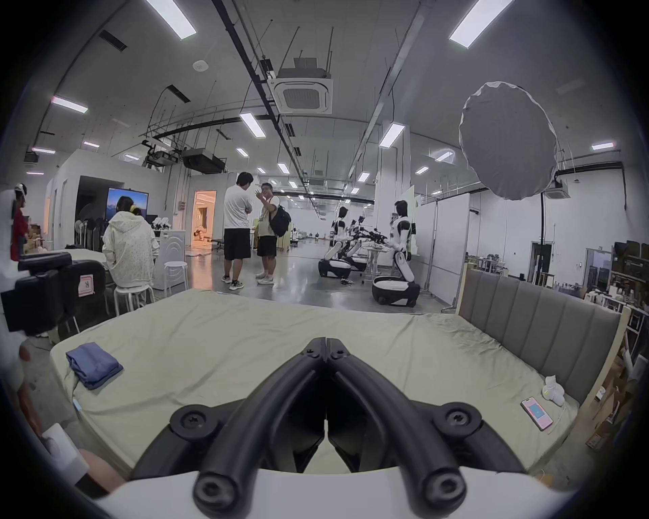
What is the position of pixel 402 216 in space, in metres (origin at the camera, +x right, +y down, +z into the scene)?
(1.183, -0.651, 2.707)

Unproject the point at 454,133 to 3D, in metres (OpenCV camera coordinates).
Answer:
(4.789, -4.636, 5.027)

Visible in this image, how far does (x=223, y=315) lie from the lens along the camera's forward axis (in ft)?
2.92

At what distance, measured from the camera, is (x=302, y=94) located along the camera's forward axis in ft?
7.94

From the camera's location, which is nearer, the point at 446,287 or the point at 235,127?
the point at 446,287

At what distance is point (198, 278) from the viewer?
301.6 centimetres

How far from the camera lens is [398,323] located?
1025mm

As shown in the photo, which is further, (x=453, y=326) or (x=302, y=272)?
(x=302, y=272)

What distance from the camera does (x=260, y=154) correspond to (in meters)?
8.37

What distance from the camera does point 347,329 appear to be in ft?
3.04

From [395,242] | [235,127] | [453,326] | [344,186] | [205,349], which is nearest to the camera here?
[205,349]

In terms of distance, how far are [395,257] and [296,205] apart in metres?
6.50

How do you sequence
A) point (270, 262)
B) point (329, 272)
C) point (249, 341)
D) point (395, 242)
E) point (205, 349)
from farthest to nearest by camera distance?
point (329, 272) → point (270, 262) → point (395, 242) → point (249, 341) → point (205, 349)

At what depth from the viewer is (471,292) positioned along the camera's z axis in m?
1.04

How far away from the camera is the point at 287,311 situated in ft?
3.55

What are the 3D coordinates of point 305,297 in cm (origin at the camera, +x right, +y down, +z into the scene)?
(-28.0, 56.6, 285.1)

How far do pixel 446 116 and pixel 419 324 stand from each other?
677.9 cm

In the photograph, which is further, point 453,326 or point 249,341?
point 453,326

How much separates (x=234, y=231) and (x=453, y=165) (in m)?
9.35

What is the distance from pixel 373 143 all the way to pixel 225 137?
6.51 m

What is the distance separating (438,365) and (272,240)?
298.1 cm

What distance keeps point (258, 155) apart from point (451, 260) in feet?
30.88

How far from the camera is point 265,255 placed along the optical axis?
10.408ft
